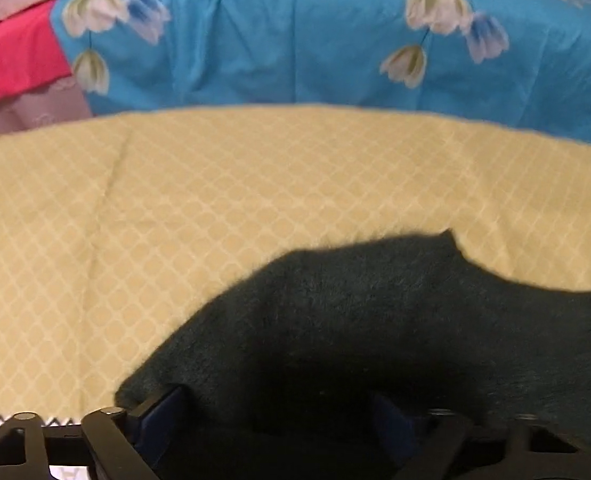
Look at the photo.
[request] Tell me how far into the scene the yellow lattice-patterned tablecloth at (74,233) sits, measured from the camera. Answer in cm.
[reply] Approx. 20.0 centimeters
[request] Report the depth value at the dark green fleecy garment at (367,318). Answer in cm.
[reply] Approx. 15.9 centimeters
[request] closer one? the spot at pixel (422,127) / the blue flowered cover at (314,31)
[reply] The spot at pixel (422,127)
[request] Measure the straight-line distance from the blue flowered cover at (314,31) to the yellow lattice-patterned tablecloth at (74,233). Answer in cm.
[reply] Approx. 53.2 centimeters
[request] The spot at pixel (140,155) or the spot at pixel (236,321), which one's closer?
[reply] The spot at pixel (236,321)
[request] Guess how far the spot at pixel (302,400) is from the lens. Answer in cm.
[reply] Approx. 14.3 centimeters
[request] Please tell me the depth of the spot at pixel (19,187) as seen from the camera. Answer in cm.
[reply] Approx. 22.2 centimeters
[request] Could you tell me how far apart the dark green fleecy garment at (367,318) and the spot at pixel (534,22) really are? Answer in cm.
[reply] Approx. 70.8 centimeters
